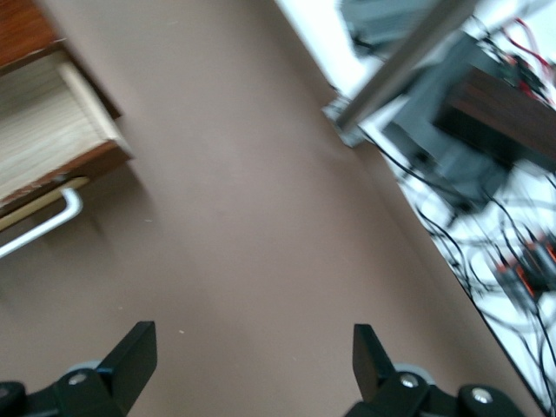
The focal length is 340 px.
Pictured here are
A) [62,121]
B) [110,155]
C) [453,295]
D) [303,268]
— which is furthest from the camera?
[453,295]

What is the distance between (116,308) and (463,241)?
24.44 inches

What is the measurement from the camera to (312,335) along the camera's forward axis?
1.866 feet

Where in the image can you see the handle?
(43, 225)

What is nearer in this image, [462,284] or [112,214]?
[112,214]

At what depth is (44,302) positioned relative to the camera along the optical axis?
0.51 meters

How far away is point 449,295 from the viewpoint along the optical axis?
2.019 ft

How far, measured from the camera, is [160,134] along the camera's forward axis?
1.856 ft

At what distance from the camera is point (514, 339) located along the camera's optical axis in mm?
625

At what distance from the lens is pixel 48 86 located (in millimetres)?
423

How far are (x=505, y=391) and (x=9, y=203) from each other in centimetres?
81.9

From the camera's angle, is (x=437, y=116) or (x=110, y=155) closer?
(x=110, y=155)

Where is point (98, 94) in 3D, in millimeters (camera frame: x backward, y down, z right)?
(-476, -165, -260)

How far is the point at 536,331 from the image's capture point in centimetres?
63.1

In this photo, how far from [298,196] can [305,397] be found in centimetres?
33.8

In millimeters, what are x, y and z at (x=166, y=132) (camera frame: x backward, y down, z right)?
(-568, -131, -193)

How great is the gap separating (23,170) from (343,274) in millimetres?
490

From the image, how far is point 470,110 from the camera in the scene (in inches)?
22.58
